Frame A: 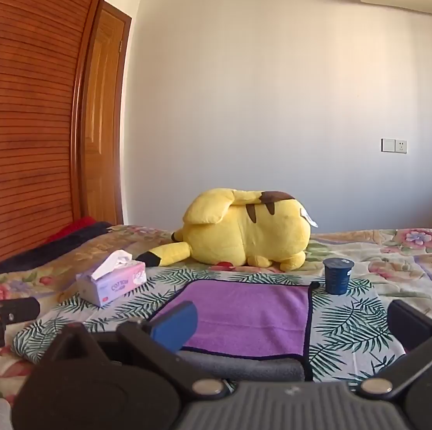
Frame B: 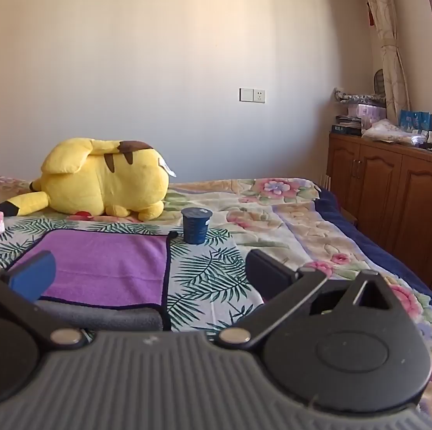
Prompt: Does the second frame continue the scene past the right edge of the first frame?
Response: yes

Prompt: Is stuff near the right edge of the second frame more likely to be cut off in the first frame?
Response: yes

